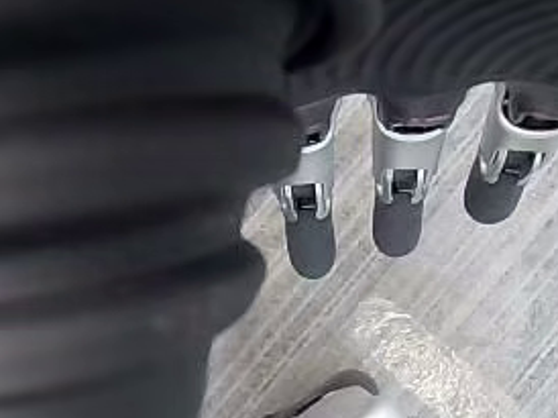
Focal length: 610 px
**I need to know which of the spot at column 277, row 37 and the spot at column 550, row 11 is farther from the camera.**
The spot at column 550, row 11.

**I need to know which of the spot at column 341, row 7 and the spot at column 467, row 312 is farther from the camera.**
The spot at column 467, row 312.

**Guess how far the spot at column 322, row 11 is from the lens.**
Roughly 72mm.

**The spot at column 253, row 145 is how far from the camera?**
Roughly 62mm.

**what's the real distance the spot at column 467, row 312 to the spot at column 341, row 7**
Roughly 575mm.

